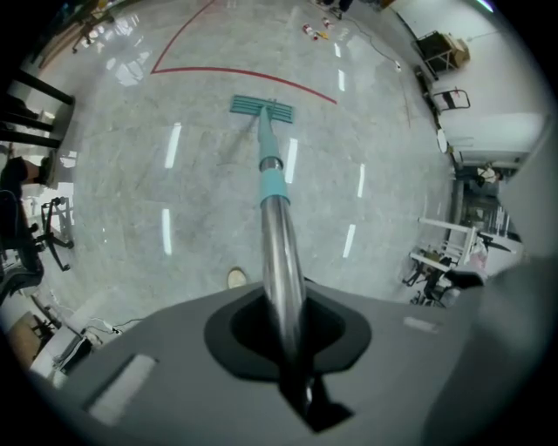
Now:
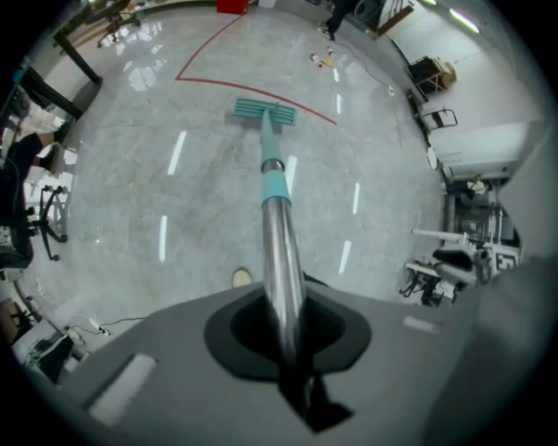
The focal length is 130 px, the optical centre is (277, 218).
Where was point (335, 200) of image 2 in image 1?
[335, 191]
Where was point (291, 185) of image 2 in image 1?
[285, 177]
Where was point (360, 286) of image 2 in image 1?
[362, 278]
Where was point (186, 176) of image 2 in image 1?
[169, 178]
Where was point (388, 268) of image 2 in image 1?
[391, 259]
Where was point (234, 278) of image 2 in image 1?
[229, 278]
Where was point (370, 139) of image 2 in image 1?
[376, 120]
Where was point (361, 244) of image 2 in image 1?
[364, 237]
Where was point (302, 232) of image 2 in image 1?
[298, 228]
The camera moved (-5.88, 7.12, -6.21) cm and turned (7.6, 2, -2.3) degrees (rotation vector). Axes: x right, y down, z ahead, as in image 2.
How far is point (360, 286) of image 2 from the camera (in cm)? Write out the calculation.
Same point in image 1: (362, 278)
Lens distortion: too large to triangulate
Estimated depth ≈ 98.4 cm
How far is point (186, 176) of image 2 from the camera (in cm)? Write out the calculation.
Same point in image 1: (169, 178)
Lens distortion: too large to triangulate
Estimated depth ≈ 56.2 cm
